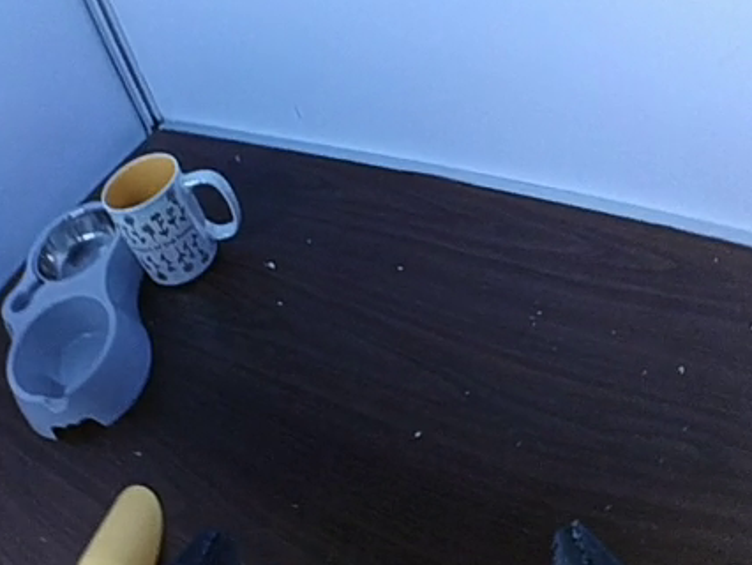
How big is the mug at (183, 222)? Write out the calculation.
Physical size ~ 13.7 cm
Edges: (141, 158), (211, 264)
Apparent size = sqrt((211 - 141)**2 + (264 - 158)**2) = 127 px
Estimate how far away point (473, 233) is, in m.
0.602
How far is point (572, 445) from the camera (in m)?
0.425
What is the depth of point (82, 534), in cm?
43.4
